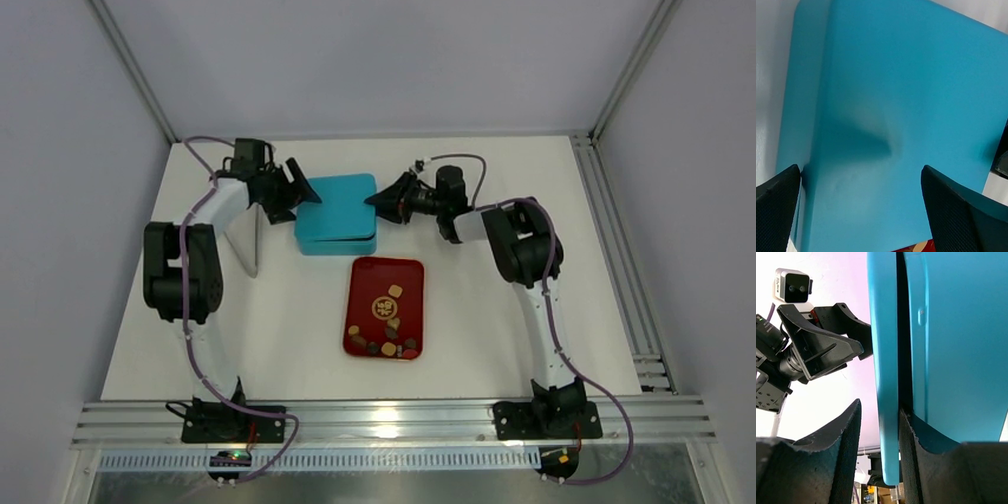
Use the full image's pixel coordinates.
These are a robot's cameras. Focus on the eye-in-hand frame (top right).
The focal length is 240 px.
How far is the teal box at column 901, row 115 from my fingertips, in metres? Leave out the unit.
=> 0.044
